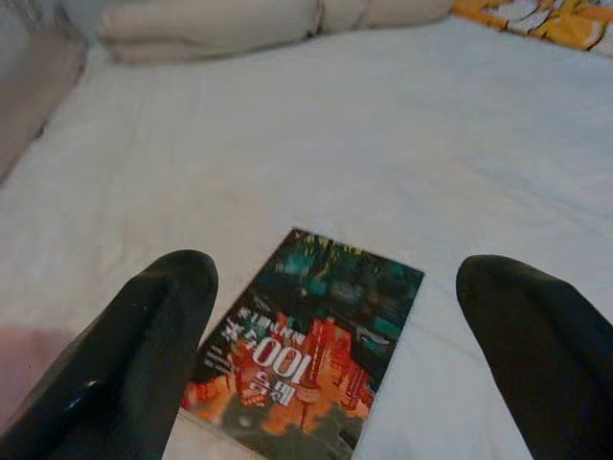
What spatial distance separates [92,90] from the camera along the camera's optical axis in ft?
2.612

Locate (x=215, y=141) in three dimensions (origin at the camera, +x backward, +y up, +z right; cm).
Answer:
(-59.6, 13.5, -14.4)

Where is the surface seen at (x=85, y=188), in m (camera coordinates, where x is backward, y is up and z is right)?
(-0.529, 0.057, -0.303)

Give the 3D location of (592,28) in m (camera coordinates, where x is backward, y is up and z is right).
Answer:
(-0.774, 0.398, 0.554)

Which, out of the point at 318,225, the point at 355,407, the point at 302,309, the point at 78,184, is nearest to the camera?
the point at 355,407

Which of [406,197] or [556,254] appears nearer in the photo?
[556,254]

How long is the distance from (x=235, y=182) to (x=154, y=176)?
4.67 inches

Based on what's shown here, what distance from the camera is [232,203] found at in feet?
1.573

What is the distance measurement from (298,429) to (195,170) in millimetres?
381

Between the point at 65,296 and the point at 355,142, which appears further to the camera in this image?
the point at 355,142

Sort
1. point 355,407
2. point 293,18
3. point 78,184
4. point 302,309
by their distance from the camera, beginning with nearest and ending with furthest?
point 355,407
point 302,309
point 78,184
point 293,18

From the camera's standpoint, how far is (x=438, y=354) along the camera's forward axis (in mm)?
312

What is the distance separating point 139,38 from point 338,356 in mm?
839

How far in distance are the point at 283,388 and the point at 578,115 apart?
59.2cm

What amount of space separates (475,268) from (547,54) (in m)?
0.870

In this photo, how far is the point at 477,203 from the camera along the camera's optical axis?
17.78 inches

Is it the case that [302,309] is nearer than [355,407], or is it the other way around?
[355,407]

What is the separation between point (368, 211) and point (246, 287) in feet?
0.554

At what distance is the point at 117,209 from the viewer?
19.21 inches

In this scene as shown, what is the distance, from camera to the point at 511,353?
8.1cm

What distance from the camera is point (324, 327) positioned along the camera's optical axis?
328mm

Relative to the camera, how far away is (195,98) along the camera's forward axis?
2.392ft

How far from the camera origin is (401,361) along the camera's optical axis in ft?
1.011
